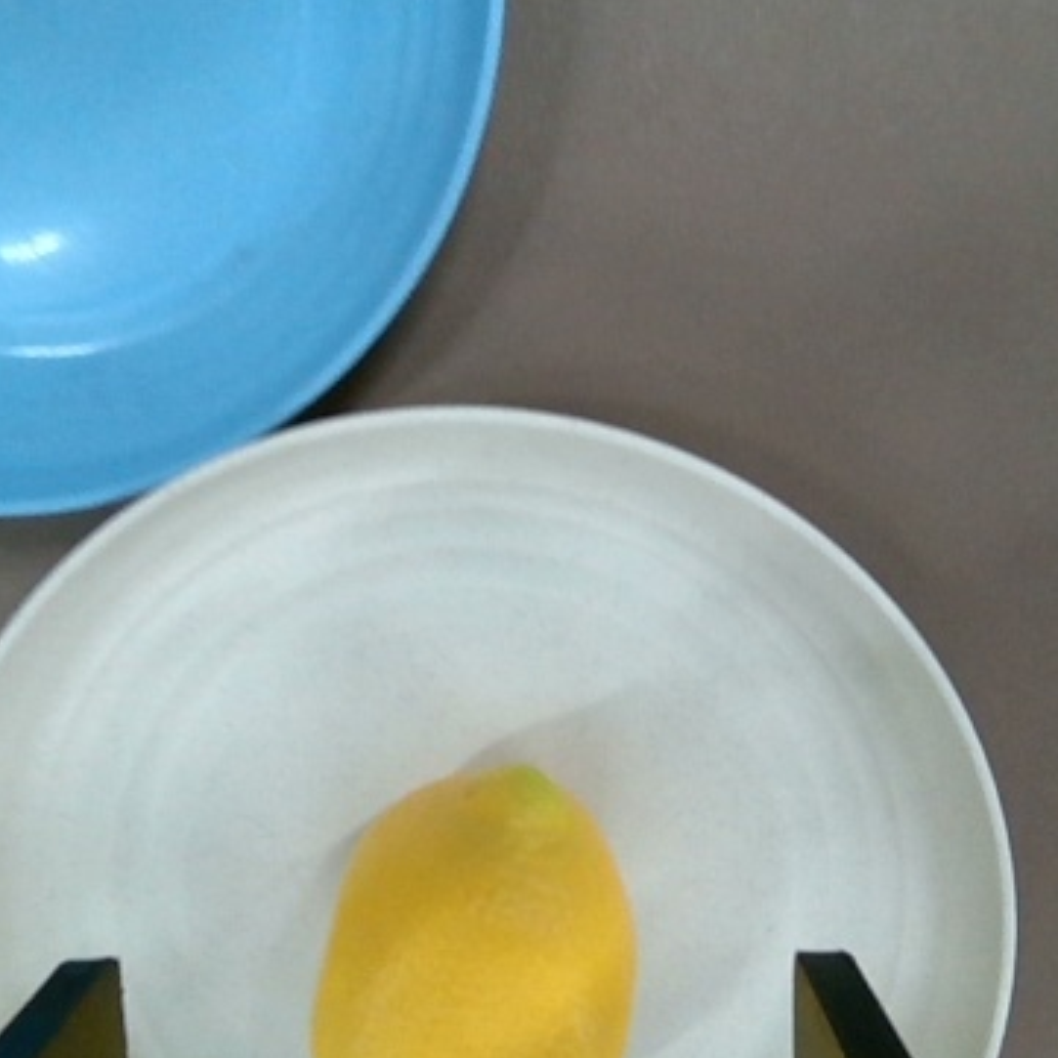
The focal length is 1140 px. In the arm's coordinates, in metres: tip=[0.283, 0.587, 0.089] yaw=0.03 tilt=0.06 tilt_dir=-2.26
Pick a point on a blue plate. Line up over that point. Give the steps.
Blue plate: at (16, 174)
Going straight down, the gripper lands at: (481, 860)
Error right in the picture ≈ -0.095 m
Error up in the picture ≈ 0.127 m
Picture right, in the arm's axes = (cos(yaw), sin(yaw)) = (cos(0.03), sin(0.03)) = (1.000, 0.030)
Picture up, in the arm's axes = (-sin(yaw), cos(yaw)) = (-0.030, 1.000)
Move = error right × picture right + error up × picture up = -0.095 × (1.000, 0.030) + 0.127 × (-0.030, 1.000) = (-0.099, 0.124) m
New position = tip + move = (0.283, 0.587) + (-0.099, 0.124) = (0.184, 0.711) m
Distance to move = √((-0.099)² + 0.124²) = 0.159 m
Lined up before the move (within 0.02 m)? 0.159 ≥ 0.02, so no
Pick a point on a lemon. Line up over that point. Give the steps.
Lemon: at (473, 1012)
Going straight down, the gripper lands at: (481, 860)
Error right in the picture ≈ -0.001 m
Error up in the picture ≈ -0.022 m
Picture right, in the arm's axes = (cos(yaw), sin(yaw)) = (cos(0.03), sin(0.03)) = (1.000, 0.030)
Picture up, in the arm's axes = (-sin(yaw), cos(yaw)) = (-0.030, 1.000)
Move = error right × picture right + error up × picture up = -0.001 × (1.000, 0.030) + (-0.022) × (-0.030, 1.000) = (0.000, -0.022) m
New position = tip + move = (0.283, 0.587) + (0.000, -0.022) = (0.283, 0.565) m
Distance to move = √(0.000² + (-0.022)²) = 0.022 m
Lined up before the move (within 0.02 m)? 0.022 ≥ 0.02, so no
